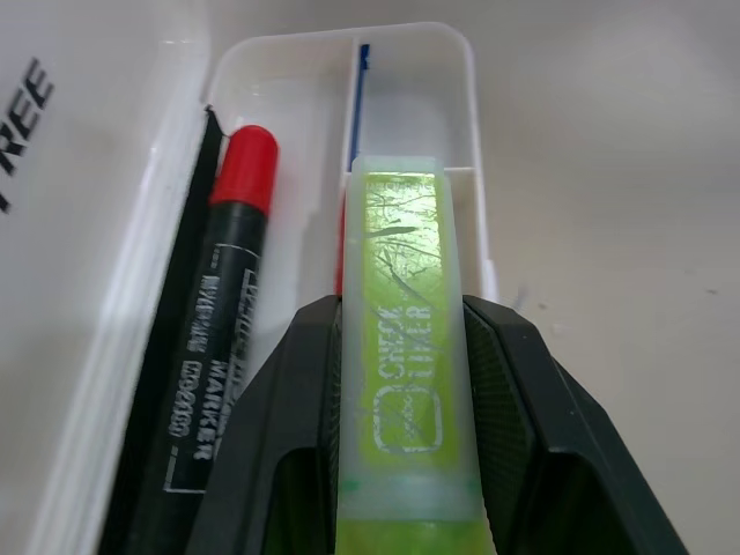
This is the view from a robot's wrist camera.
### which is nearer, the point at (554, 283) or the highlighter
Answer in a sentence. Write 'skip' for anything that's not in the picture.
Pretty sure it's the highlighter.

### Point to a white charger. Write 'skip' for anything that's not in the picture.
skip

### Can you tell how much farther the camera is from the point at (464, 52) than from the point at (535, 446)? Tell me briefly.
91 mm more distance.

